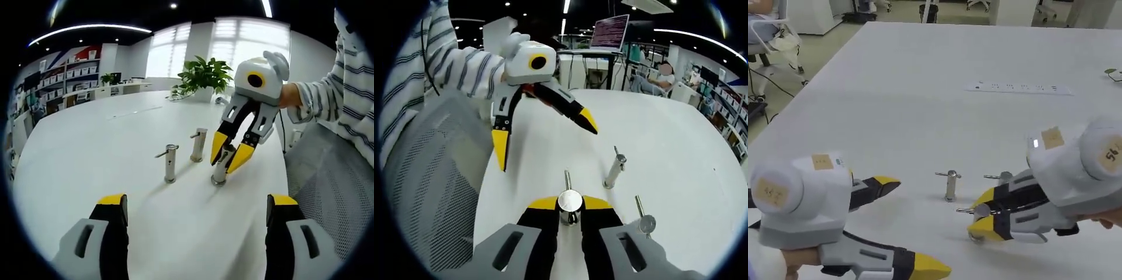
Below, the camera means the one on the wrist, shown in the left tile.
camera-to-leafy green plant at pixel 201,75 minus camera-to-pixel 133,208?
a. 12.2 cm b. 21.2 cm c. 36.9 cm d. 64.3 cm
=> d
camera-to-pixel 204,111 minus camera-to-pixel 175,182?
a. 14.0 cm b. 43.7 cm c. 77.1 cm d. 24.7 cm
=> b
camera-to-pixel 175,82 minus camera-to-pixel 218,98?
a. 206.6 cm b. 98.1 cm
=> a
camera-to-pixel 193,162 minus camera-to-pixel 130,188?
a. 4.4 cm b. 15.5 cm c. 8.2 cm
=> c
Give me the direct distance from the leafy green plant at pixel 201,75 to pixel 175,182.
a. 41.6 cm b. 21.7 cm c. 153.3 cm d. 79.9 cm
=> d
